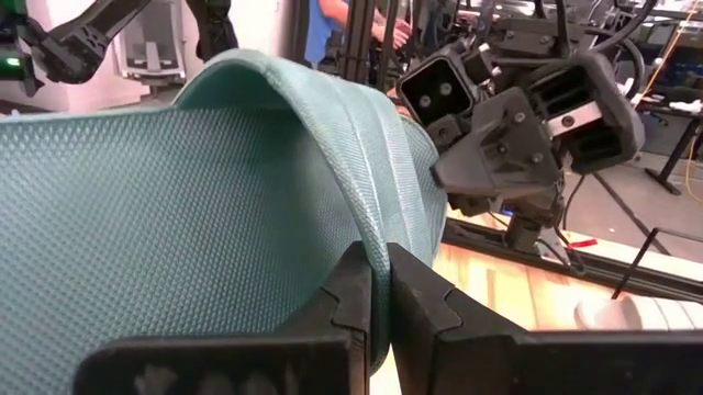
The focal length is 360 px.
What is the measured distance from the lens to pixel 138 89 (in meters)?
3.51

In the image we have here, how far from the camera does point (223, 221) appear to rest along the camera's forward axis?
121 mm

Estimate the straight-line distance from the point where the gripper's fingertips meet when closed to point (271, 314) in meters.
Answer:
0.04

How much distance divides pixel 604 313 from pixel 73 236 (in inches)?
21.66

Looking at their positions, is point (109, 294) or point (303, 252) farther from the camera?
point (303, 252)

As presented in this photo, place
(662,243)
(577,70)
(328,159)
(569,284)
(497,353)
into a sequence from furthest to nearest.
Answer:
1. (662,243)
2. (569,284)
3. (577,70)
4. (328,159)
5. (497,353)

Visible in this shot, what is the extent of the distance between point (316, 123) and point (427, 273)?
0.154ft

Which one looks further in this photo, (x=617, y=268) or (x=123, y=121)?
(x=617, y=268)

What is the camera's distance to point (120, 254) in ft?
0.34

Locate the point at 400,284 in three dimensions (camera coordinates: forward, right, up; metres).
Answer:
(0.082, 0.012, -0.021)

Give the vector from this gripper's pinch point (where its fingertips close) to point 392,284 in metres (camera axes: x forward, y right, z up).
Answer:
(-0.022, 0.000, -0.003)

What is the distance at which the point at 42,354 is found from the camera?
89 millimetres

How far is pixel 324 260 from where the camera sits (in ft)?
0.43

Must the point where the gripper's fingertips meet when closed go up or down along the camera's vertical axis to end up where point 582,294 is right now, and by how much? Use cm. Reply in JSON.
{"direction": "down", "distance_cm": 15.0}

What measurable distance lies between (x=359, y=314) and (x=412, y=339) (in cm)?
1.8

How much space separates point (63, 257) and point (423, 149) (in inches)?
5.35

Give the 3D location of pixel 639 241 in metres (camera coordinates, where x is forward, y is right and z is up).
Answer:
(2.652, 2.172, -0.357)

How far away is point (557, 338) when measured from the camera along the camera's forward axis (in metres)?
0.04

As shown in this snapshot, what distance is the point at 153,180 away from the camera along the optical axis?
11.4 cm

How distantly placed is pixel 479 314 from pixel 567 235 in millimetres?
845

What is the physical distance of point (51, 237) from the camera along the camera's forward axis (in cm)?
9.7

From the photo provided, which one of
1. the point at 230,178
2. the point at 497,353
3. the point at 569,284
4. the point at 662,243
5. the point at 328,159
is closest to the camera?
the point at 497,353

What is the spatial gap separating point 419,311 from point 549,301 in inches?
23.95

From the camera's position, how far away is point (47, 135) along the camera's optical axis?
100mm

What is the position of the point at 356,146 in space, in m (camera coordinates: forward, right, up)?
(0.105, 0.002, 0.014)

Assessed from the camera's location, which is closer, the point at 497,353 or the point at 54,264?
the point at 497,353

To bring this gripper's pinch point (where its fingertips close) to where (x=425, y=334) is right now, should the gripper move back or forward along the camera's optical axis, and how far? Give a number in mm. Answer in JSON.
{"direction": "back", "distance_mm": 42}
